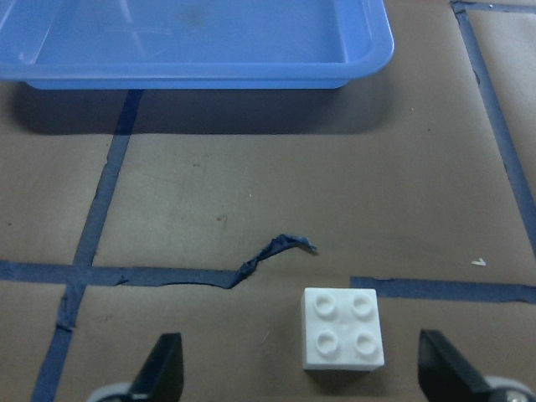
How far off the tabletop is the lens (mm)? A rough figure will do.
~190 millimetres

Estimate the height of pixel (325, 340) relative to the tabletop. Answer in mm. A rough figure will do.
~20 millimetres

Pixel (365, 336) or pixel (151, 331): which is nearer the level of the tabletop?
Pixel (151, 331)

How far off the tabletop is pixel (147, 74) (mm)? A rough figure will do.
~32 millimetres

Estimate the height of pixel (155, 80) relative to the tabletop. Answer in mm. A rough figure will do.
~29 millimetres

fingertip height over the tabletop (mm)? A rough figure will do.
~23 millimetres

